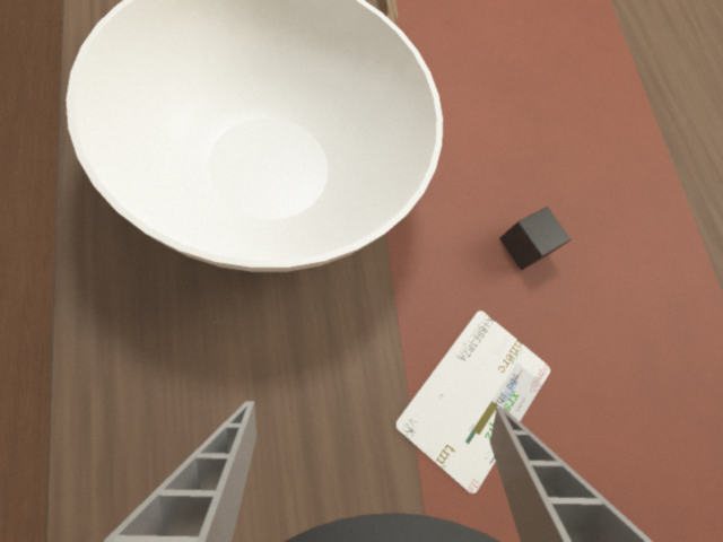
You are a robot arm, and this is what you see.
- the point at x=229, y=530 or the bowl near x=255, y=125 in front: point at x=229, y=530
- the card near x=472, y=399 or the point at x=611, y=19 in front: card near x=472, y=399
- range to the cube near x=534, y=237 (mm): 270
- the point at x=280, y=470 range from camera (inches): 9
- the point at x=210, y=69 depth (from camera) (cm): 27
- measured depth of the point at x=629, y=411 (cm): 27
